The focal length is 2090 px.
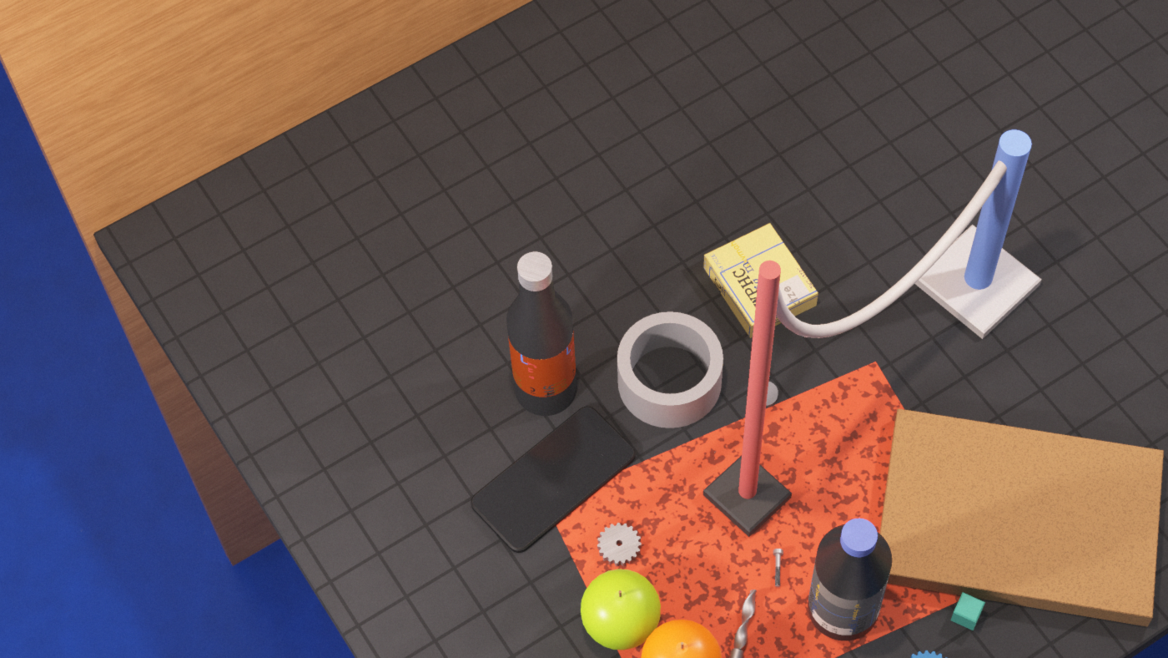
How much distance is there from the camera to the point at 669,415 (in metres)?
1.97

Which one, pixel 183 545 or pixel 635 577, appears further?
pixel 183 545

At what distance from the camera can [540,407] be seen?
6.525 ft

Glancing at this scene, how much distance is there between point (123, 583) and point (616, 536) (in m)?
1.16

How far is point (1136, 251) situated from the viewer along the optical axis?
2.08 m

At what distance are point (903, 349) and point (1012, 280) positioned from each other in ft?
0.42

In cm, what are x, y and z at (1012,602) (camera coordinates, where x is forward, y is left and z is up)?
(189.6, -38.8, -24.8)

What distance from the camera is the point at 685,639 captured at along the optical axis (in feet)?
5.98

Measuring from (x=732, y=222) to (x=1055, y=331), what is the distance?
0.34 meters

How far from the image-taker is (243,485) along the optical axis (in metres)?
2.71

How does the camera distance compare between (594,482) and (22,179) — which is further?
(22,179)

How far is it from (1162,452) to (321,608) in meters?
1.29

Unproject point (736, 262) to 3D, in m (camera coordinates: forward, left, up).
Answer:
(2.050, -0.149, 0.065)

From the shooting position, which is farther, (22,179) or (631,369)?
(22,179)

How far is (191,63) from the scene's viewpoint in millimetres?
2001

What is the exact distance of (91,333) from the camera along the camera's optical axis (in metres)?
3.06

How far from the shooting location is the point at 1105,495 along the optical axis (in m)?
1.92
